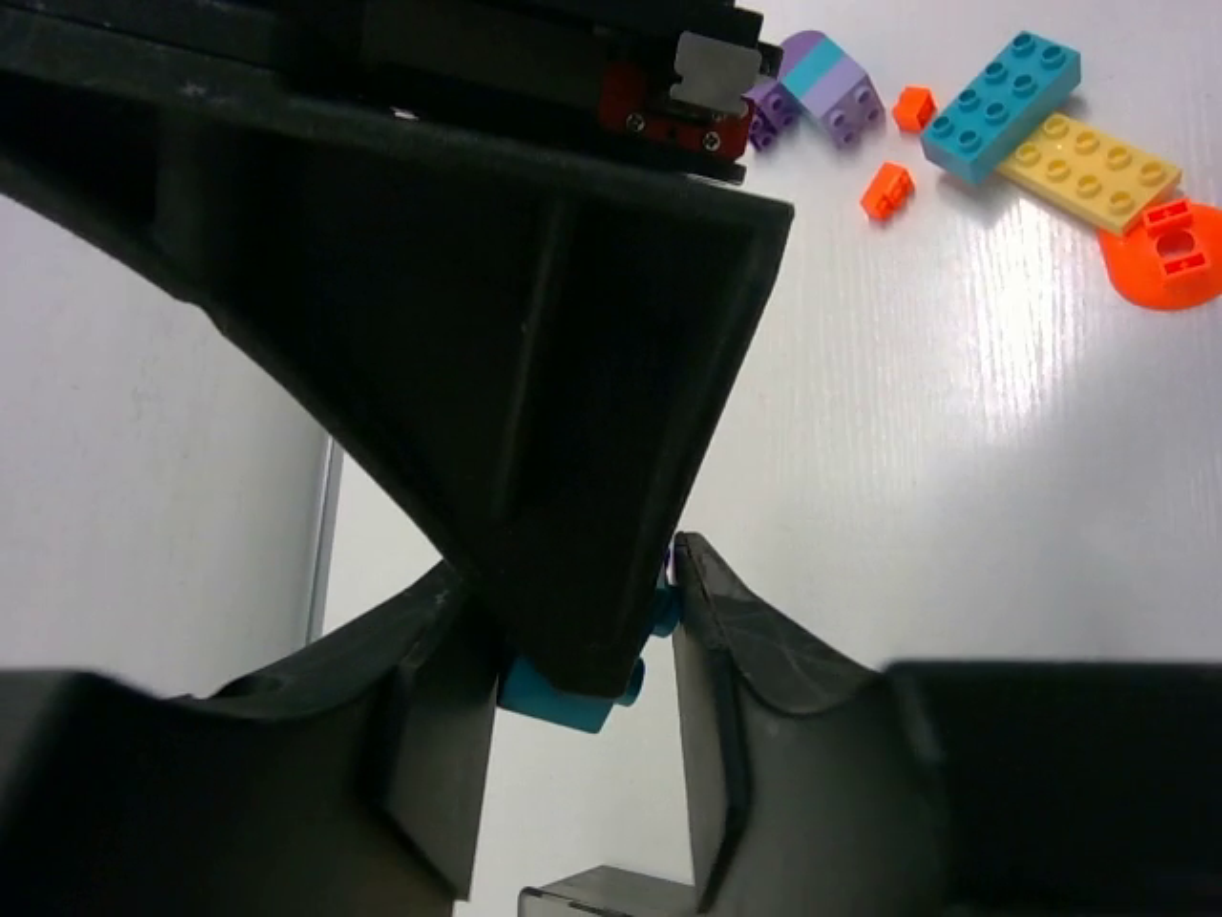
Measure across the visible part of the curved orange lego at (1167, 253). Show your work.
Physical size ~ 4.4 cm
Opposite edges: (1154, 206), (1184, 309)
Size in pixels = sqrt((1184 - 1154)**2 + (309 - 206)**2) = 107 px
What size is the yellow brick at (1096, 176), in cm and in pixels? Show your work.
Physical size ~ 6.0 cm
Opposite edges: (1022, 143), (1151, 202)
Size in pixels = sqrt((1151 - 1022)**2 + (202 - 143)**2) = 142 px
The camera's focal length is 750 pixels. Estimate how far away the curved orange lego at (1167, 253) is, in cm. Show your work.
Distance from the camera = focal length * physical size / size in pixels = 750 * 4.4 / 107 = 30.8 cm
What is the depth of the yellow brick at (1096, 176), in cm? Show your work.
Distance from the camera = focal length * physical size / size in pixels = 750 * 6.0 / 142 = 31.7 cm
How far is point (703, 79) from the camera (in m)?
0.08
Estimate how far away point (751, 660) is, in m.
0.08
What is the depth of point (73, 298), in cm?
51.7
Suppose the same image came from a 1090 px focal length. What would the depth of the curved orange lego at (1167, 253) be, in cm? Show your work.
Distance from the camera = focal length * physical size / size in pixels = 1090 * 4.4 / 107 = 44.8 cm
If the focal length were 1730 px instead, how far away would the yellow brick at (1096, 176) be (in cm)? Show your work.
Distance from the camera = focal length * physical size / size in pixels = 1730 * 6.0 / 142 = 73.1 cm
